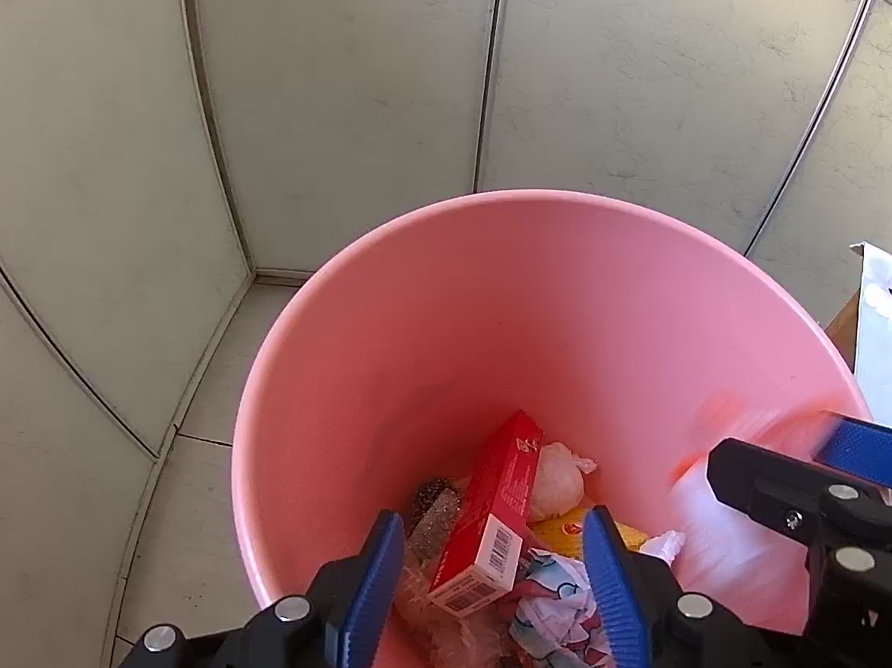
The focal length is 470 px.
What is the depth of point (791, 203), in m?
0.50
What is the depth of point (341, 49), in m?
0.40
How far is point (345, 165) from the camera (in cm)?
53.7
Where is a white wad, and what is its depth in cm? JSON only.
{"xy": [558, 483], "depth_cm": 30.3}
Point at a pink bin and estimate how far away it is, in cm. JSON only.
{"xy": [317, 311], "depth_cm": 14.5}
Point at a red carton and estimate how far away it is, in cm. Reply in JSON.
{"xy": [501, 486], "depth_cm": 24.4}
